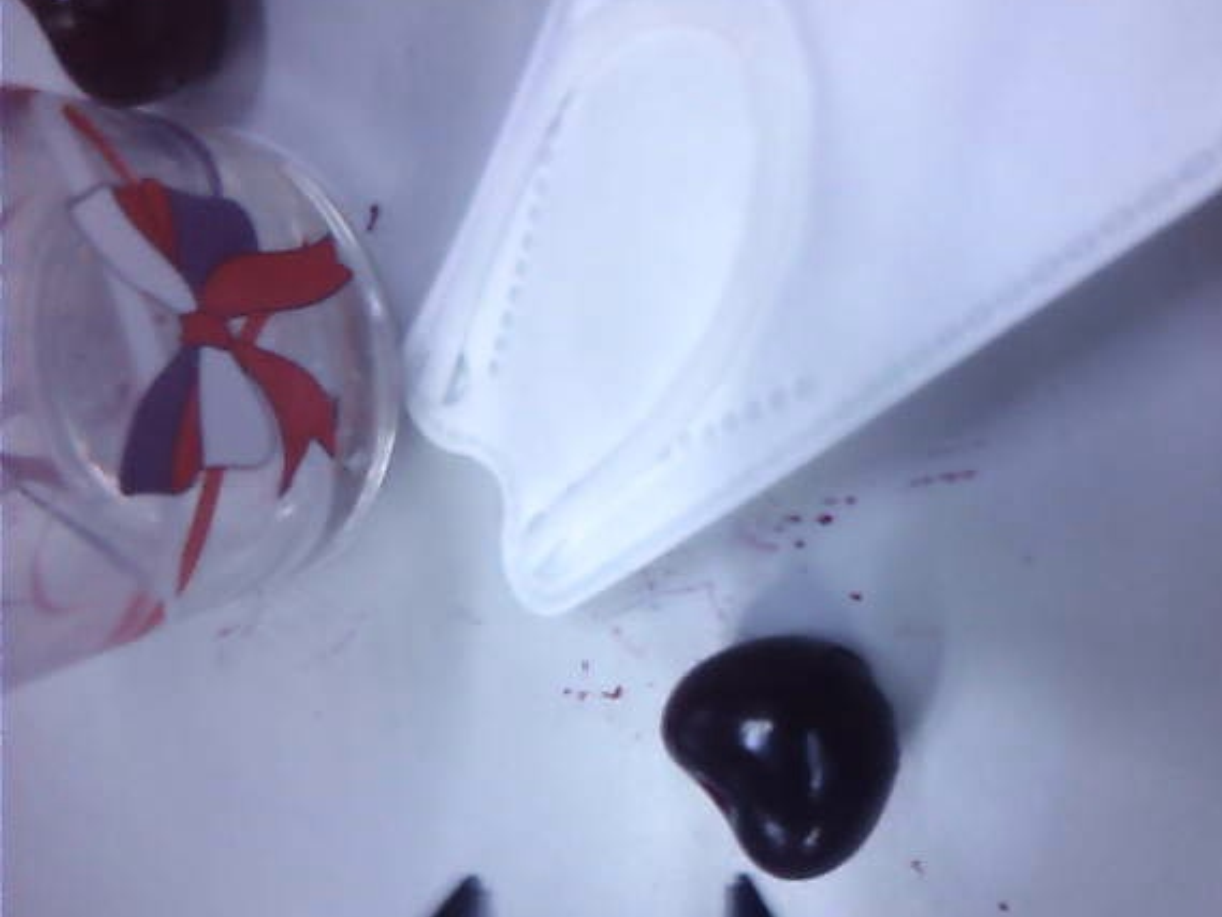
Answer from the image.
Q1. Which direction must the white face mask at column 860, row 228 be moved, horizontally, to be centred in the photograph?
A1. left

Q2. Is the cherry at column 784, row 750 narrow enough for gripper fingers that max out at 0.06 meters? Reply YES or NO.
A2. YES

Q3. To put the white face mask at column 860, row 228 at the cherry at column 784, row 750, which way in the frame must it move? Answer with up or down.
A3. down

